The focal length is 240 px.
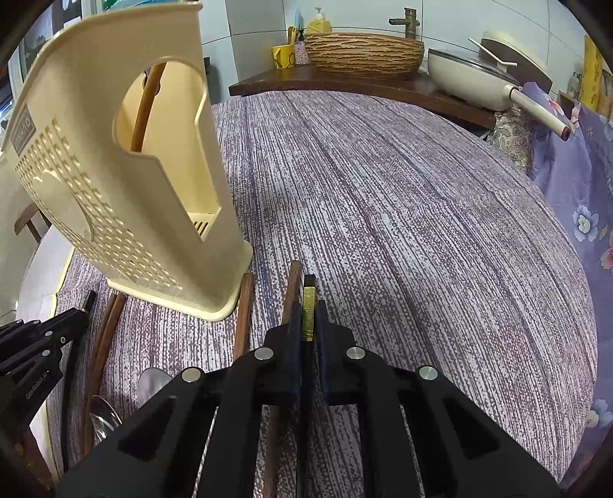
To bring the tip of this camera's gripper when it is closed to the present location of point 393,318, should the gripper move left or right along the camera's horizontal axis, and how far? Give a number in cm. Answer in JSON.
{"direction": "right", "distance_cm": 4.9}

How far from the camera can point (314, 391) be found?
105 millimetres

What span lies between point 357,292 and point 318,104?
1.157 ft

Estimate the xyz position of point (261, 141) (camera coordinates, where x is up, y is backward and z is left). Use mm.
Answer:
(134, -273, 57)

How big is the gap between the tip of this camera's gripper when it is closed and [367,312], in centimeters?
3.5

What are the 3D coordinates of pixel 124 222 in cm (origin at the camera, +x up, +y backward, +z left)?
(0.9, -6.5, 6.5)

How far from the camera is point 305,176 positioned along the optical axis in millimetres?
213

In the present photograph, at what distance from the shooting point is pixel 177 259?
8.9 centimetres

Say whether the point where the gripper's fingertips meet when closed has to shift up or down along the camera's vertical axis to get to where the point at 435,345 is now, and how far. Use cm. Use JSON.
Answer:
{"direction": "down", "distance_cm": 2.0}

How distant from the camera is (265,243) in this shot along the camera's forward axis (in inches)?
6.60

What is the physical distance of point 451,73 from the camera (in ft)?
1.232

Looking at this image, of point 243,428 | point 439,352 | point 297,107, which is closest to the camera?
point 243,428

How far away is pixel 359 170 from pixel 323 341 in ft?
0.592

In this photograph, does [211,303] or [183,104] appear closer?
[183,104]

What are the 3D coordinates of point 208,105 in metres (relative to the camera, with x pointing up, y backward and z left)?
(0.062, -0.082, 0.042)

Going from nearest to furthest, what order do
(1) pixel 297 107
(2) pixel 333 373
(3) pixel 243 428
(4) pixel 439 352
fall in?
(3) pixel 243 428, (2) pixel 333 373, (4) pixel 439 352, (1) pixel 297 107

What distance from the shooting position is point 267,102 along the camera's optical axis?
38.6 cm

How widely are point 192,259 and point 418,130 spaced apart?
0.332 m

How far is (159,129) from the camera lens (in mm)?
94

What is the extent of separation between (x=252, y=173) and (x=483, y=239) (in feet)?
0.737

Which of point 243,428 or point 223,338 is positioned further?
point 223,338

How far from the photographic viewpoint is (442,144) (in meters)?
0.256

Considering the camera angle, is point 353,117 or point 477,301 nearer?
point 477,301

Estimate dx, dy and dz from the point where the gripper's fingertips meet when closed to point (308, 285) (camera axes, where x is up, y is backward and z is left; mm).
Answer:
(15, -4, 0)

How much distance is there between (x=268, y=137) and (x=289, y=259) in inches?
7.76

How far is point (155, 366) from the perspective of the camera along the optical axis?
112 mm

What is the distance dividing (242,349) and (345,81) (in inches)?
25.12
